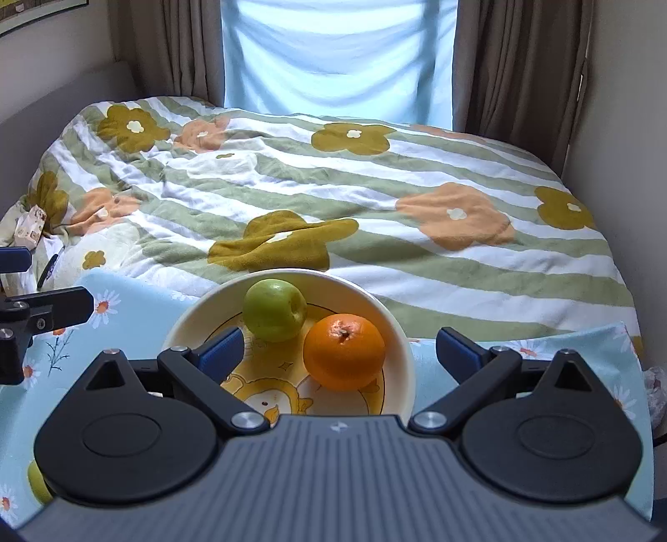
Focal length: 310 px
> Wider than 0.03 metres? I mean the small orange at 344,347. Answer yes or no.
yes
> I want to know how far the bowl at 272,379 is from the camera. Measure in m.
0.238 metres
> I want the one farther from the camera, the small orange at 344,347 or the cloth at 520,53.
the cloth
